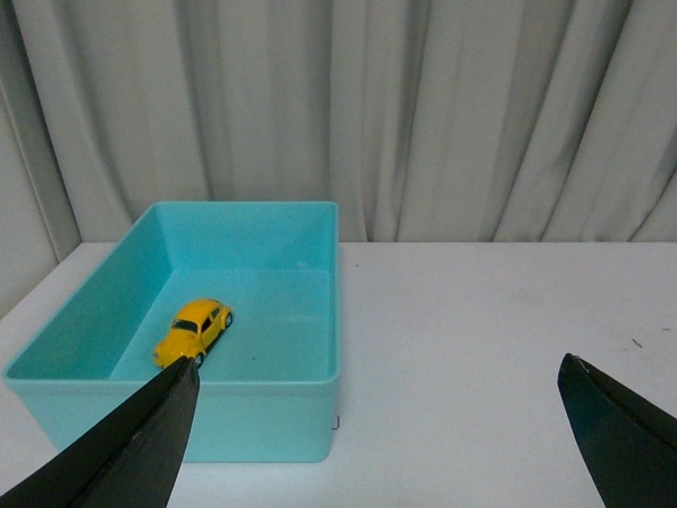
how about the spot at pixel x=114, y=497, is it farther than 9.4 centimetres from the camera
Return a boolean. false
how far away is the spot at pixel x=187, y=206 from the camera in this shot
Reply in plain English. About 56.9 centimetres.
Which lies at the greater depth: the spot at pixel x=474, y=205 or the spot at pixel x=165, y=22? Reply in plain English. The spot at pixel x=474, y=205, I'd say.
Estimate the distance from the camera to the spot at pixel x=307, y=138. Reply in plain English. The camera is 59.4 centimetres from the spot at pixel x=307, y=138.
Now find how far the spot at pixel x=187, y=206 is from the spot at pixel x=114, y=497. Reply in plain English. ~53.4 centimetres
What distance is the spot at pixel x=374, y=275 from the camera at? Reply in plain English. Somewhere near 63.8 centimetres.
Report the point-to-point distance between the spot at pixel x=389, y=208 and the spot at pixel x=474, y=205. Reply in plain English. The distance is about 12.2 centimetres.
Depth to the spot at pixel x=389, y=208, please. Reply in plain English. About 63.9 centimetres.
